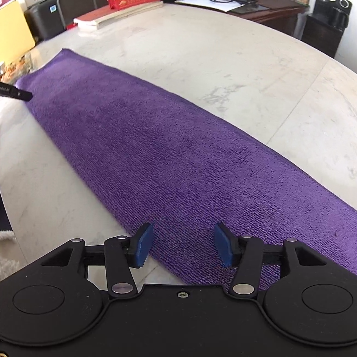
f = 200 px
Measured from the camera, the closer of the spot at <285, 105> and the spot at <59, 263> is the spot at <59, 263>.
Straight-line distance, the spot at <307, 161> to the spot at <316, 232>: 8.6 centimeters.
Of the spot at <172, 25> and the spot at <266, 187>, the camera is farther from the spot at <172, 25>.
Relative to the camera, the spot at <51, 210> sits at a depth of 19.2 centimeters.
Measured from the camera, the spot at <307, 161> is 20.5 centimeters away.
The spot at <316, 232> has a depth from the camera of 16.3 centimeters.
